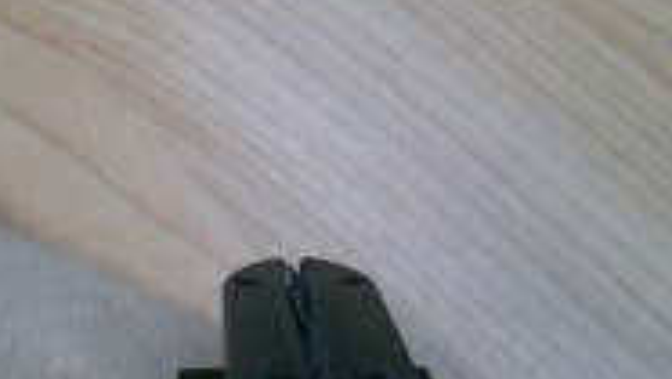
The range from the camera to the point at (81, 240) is 12.4 cm.
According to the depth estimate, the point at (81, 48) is 14.3 cm from the camera.
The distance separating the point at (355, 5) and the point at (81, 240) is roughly 6.6 cm.
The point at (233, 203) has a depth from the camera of 12.9 cm.
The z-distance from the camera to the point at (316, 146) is 13.5 cm.
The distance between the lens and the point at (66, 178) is 13.0 cm.
